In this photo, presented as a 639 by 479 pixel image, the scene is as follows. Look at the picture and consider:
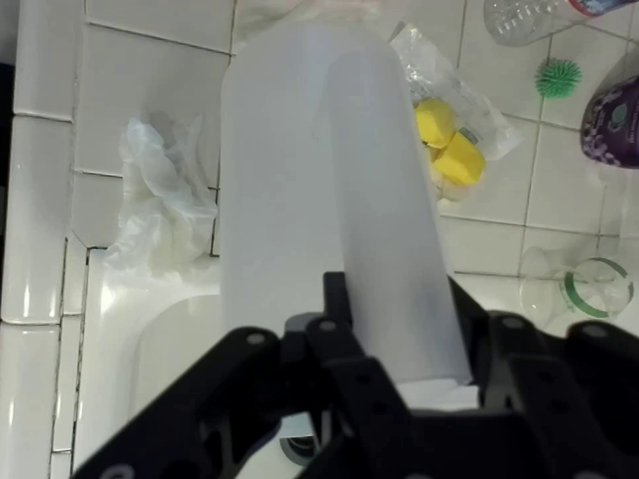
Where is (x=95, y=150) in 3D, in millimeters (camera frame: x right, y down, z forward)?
(-172, -69, 369)

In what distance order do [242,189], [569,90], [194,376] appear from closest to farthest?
[194,376] → [242,189] → [569,90]

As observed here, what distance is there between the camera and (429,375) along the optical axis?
5.39 inches

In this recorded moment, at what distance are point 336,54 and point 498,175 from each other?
358mm

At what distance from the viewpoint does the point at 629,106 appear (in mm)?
502

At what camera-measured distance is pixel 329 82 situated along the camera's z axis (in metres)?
0.200

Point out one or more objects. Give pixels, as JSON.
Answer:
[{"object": "tipped glass", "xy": [595, 287]}]

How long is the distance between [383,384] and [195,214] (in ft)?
1.041

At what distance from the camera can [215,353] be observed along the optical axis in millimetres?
112

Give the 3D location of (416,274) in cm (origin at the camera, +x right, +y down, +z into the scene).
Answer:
(3.0, 1.1, 15.4)

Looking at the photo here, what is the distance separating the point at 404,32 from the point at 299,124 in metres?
0.297

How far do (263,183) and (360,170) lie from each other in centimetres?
4.3

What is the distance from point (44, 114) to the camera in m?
0.353

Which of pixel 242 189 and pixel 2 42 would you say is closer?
pixel 242 189

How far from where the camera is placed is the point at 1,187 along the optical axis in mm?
953

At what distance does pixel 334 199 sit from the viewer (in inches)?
7.14

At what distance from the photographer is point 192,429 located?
0.088 meters

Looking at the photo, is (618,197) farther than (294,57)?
Yes
